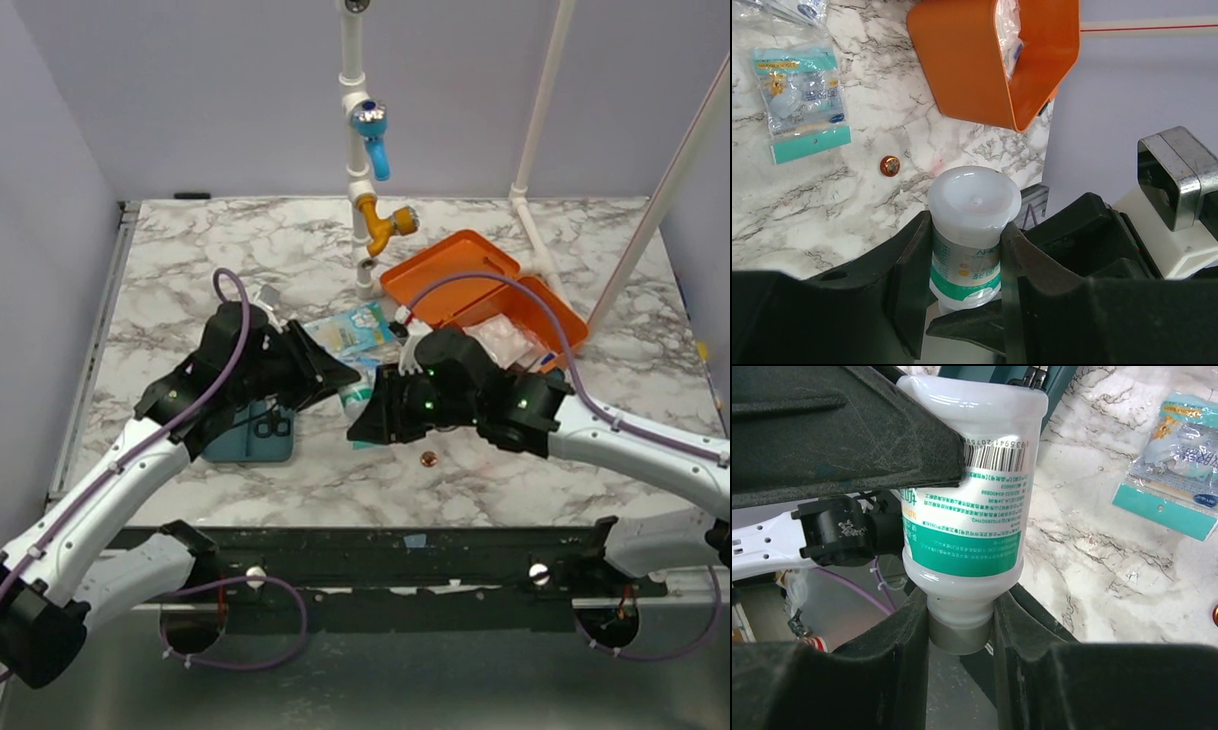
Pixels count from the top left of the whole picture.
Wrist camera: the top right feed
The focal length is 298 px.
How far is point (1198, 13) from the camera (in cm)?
58.4
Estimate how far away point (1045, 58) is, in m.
0.482
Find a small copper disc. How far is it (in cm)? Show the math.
Position in the image: (890, 164)
Edges: (890, 155), (890, 176)
Apparent span = 176 - 155 = 21 px
Physical span: about 2.6 cm
Depth = focal length * physical span / apparent span = 298 * 2.6 / 21 = 36.9 cm
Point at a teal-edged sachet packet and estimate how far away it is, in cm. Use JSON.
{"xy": [800, 98], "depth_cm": 25.4}
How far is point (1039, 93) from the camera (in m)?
0.420
